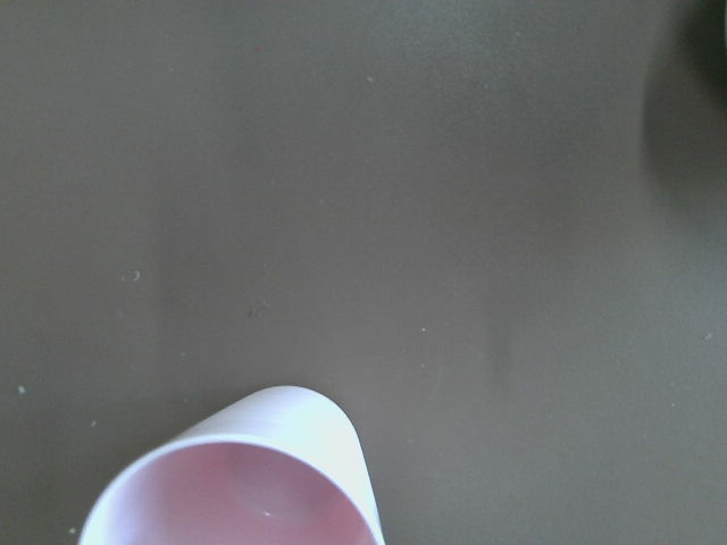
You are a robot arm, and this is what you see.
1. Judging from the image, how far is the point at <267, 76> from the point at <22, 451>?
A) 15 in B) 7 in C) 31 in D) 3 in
B)
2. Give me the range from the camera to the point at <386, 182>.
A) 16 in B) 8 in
B)
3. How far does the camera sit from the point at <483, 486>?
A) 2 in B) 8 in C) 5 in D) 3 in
B)
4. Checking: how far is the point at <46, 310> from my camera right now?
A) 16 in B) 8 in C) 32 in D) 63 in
B)
